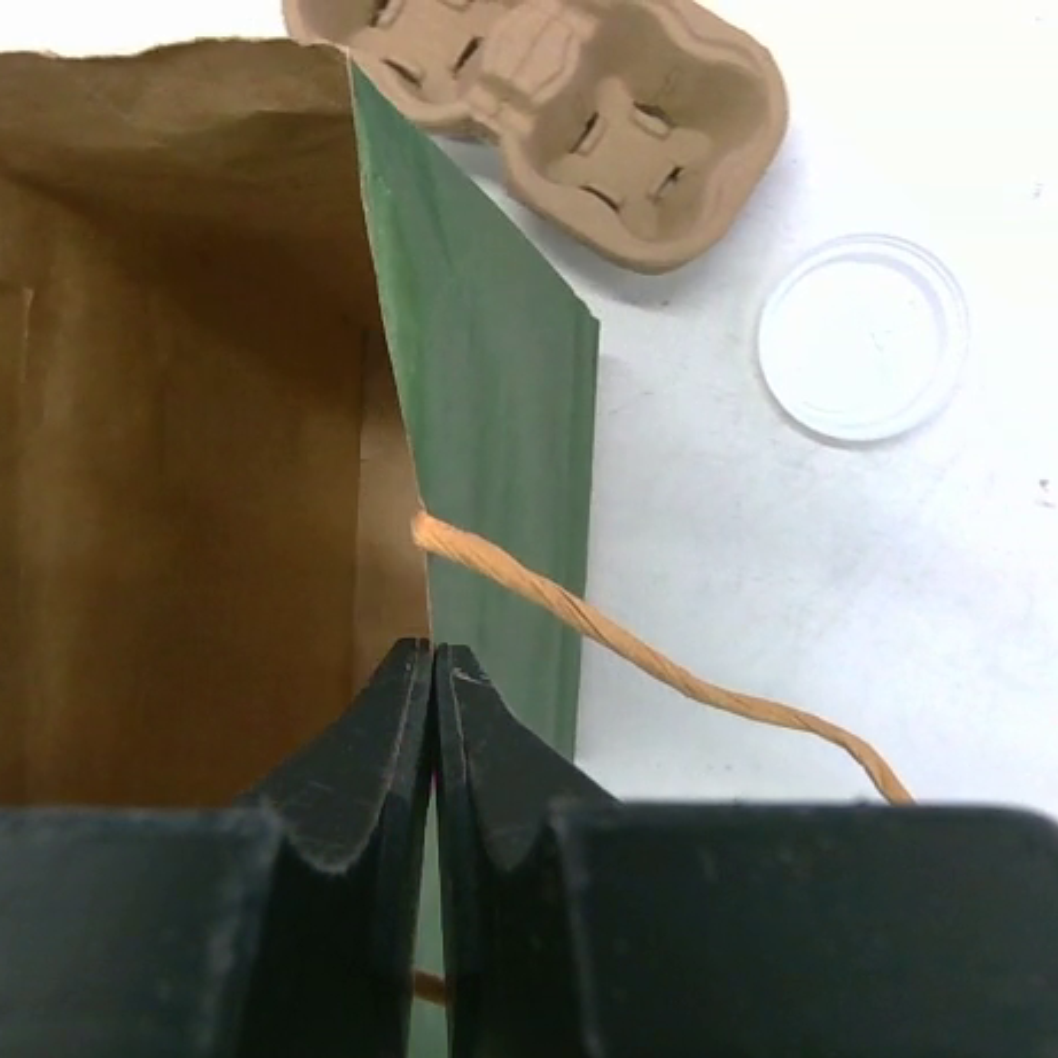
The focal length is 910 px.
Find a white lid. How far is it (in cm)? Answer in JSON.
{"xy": [861, 327], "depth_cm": 41.8}
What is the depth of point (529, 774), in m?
0.089
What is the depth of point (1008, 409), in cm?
42.2
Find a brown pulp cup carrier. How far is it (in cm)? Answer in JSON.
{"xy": [632, 113], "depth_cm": 40.7}
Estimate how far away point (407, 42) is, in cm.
40.9
